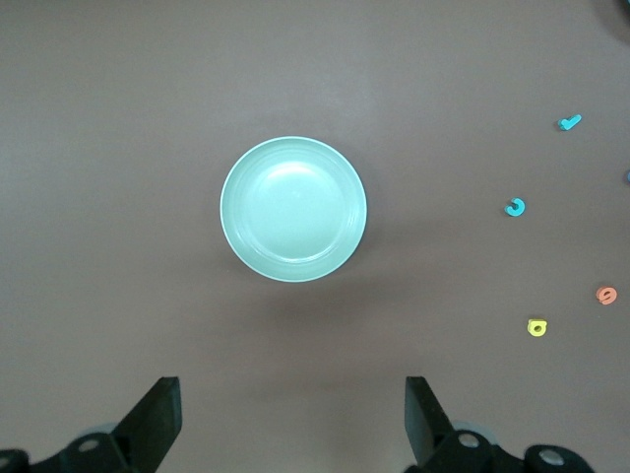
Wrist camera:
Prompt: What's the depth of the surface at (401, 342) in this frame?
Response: roughly 57.7 centimetres

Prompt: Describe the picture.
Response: A round mint-green plate sits on a plain grey-brown surface, with a few small blue, orange and yellow pieces scattered to its right and two black gripper fingers at the bottom edge.

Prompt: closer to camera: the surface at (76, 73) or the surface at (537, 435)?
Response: the surface at (76, 73)

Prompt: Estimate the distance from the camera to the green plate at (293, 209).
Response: roughly 53.3 centimetres

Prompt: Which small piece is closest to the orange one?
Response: The yellow piece

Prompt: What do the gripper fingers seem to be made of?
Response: Black plastic

